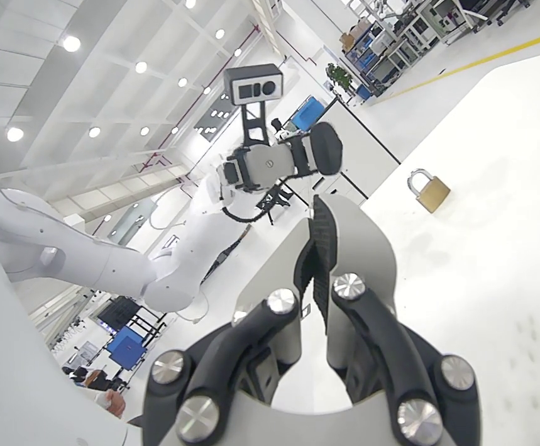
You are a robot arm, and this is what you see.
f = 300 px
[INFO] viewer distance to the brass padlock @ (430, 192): 1.3 feet.
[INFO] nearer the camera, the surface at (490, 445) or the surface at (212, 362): The surface at (212, 362).
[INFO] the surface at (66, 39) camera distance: 10.4 feet.
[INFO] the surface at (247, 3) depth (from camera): 17.8 feet.
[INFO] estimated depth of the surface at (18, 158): 12.9 feet.
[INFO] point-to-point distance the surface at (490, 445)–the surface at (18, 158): 16.8 feet.
